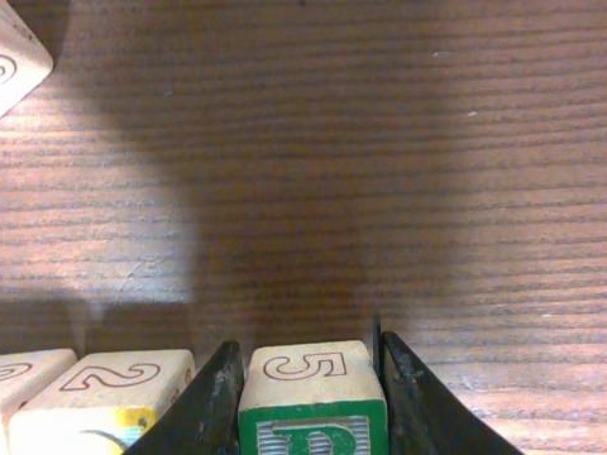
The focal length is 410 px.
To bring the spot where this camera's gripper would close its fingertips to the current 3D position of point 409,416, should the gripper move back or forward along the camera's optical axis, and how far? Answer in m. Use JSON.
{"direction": "back", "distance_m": 0.021}

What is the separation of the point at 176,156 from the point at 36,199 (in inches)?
1.53

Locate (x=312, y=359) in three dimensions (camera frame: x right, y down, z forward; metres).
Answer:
(0.002, 0.029, 0.090)

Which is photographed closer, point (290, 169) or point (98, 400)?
point (98, 400)

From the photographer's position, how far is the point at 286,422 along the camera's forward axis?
0.239 feet

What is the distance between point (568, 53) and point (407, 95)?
0.043 m

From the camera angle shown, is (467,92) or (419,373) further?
(467,92)

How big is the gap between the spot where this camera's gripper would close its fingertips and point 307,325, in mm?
18

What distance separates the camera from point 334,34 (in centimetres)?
10.4

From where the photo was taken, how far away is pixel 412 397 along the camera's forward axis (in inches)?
2.78

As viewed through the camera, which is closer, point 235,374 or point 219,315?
point 235,374

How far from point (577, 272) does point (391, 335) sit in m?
0.056

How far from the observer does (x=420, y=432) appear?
0.067 m

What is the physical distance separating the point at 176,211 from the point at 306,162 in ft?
0.120

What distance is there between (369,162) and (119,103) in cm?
6.7

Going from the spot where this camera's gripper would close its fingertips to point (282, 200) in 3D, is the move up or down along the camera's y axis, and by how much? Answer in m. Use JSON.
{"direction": "up", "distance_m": 0.042}

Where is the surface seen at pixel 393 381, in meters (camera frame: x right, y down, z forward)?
(0.018, 0.031, 0.082)

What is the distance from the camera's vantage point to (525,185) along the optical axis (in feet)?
0.356

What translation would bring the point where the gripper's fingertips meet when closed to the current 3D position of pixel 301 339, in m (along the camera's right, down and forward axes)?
(0.000, -0.004, 0.016)

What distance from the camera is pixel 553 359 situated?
0.112 metres

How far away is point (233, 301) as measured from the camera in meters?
0.110

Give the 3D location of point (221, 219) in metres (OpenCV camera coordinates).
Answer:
(-0.021, -0.002, 0.108)

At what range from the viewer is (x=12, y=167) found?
0.106 metres

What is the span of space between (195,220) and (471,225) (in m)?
0.073

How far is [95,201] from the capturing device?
4.21 inches
